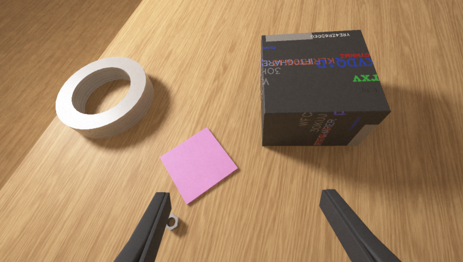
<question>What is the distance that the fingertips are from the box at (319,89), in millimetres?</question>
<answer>126</answer>
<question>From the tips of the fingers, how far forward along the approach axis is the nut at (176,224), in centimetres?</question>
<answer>7</answer>
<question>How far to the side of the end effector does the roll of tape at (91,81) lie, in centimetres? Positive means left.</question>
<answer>19</answer>
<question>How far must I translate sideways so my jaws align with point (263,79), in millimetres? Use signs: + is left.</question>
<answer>-26</answer>
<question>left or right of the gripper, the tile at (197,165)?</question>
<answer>left</answer>
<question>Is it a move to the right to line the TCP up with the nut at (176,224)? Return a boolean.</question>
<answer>False</answer>
